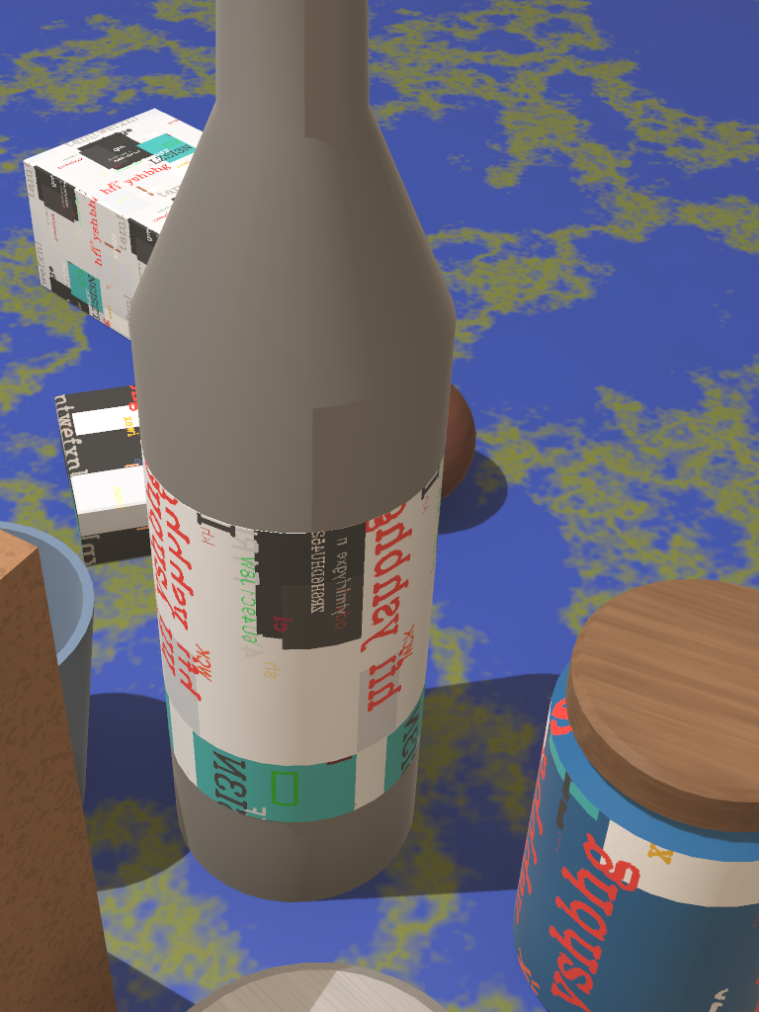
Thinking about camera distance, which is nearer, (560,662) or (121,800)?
(121,800)

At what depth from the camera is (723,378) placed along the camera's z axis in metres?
0.632

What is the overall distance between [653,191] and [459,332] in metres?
0.183

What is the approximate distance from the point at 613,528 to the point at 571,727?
8.87 inches

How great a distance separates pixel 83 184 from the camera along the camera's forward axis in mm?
610

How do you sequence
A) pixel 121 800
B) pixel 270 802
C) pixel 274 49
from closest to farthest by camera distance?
pixel 274 49 < pixel 270 802 < pixel 121 800

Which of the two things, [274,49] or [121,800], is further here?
[121,800]

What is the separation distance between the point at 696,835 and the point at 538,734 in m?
0.154

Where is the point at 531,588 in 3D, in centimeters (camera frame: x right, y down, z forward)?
(5.7, 3.1, 52.4)

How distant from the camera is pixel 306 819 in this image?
1.285 ft

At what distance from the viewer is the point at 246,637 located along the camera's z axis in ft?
1.131

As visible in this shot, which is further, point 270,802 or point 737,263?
point 737,263

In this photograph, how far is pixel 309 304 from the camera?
29.0 cm

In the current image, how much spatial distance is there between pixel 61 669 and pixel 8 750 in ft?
0.501

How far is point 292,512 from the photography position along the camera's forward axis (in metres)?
0.316

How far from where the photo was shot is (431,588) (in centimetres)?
37.1

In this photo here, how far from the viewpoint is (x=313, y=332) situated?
0.957 ft

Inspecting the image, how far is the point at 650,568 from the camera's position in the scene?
0.534 m

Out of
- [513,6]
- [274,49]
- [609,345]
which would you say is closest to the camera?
[274,49]

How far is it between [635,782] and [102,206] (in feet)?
1.262

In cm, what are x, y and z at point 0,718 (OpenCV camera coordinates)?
(-6.0, 3.4, 21.9)

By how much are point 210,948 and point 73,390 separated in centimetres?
28.2

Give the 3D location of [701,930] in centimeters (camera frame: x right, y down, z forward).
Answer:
(7.8, 10.2, 33.5)
